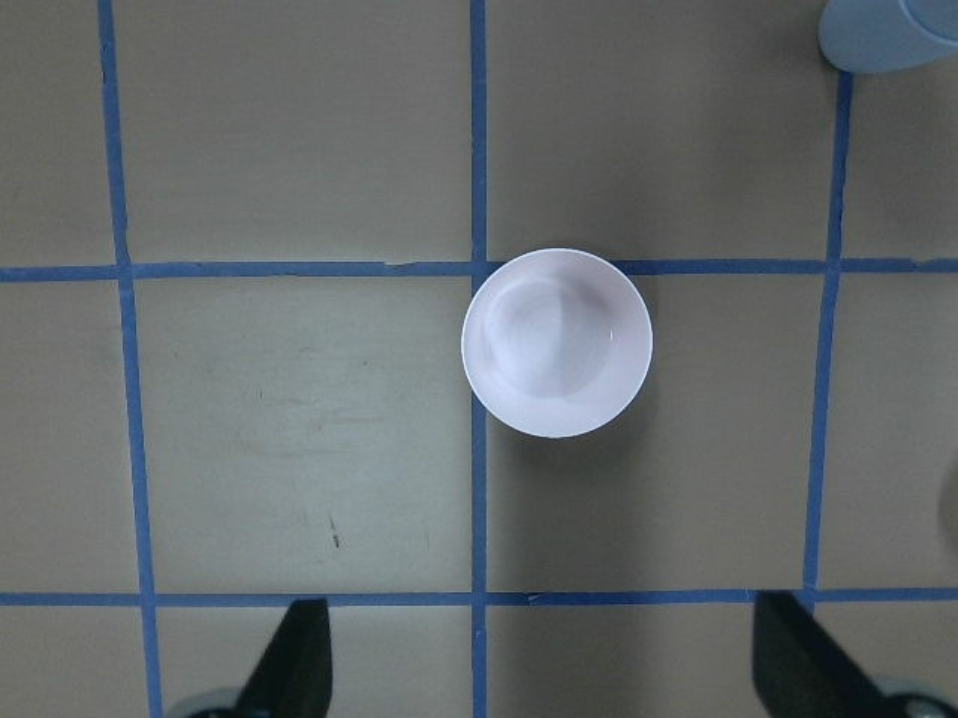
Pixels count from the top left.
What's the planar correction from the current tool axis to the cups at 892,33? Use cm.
right 21.6, up 21.6
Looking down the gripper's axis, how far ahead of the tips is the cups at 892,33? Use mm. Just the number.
246
